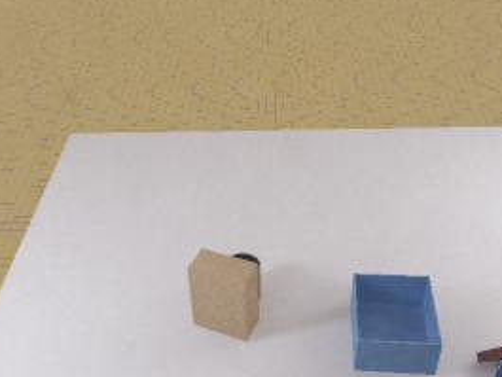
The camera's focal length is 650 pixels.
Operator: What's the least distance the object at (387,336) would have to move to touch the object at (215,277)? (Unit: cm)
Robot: 13 cm
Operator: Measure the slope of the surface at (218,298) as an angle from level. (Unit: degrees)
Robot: 90°
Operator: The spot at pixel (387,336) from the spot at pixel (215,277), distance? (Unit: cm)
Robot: 25 cm
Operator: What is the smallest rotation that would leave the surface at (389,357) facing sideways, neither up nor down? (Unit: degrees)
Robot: 0°
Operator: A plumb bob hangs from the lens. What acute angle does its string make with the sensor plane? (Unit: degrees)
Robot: 36°
